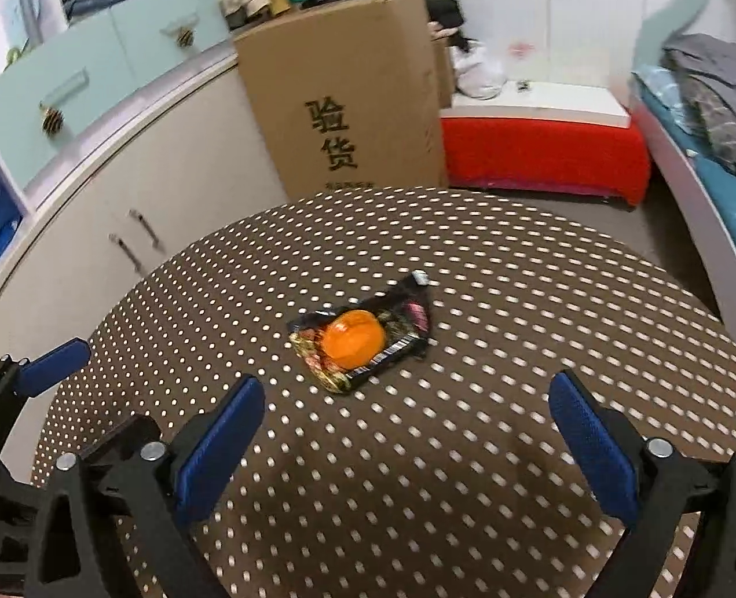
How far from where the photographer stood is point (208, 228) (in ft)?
2.672

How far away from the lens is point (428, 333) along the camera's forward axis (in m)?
0.184

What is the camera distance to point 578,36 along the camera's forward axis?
903 millimetres

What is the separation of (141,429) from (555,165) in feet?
4.320

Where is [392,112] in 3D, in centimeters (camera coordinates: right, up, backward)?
(5.2, 44.9, -77.7)

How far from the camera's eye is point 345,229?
10.67 inches

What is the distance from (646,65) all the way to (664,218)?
63.5 centimetres

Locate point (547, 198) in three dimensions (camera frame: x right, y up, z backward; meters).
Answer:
(0.697, 0.389, -1.232)

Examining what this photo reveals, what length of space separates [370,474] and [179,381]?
0.147 metres

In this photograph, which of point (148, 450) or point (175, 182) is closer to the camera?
point (148, 450)

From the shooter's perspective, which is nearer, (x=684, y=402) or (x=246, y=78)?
(x=684, y=402)

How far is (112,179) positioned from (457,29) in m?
1.171

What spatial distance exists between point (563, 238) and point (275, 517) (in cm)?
24.4

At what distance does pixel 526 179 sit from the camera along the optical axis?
1157 mm

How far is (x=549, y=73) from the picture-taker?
3.535 ft

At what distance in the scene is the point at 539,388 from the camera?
0.161m

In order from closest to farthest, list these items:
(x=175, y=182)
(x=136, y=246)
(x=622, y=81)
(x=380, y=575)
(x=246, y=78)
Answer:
(x=380, y=575) < (x=136, y=246) < (x=175, y=182) < (x=246, y=78) < (x=622, y=81)

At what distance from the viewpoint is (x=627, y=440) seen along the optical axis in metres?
0.067

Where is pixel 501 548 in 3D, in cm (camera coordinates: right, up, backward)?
(5.4, -11.0, -12.0)

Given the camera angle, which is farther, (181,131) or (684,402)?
(181,131)

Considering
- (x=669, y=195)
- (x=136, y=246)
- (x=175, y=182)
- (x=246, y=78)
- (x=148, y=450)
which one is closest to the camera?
(x=148, y=450)

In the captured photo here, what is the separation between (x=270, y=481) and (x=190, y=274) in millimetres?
196

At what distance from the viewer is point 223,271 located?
276 mm
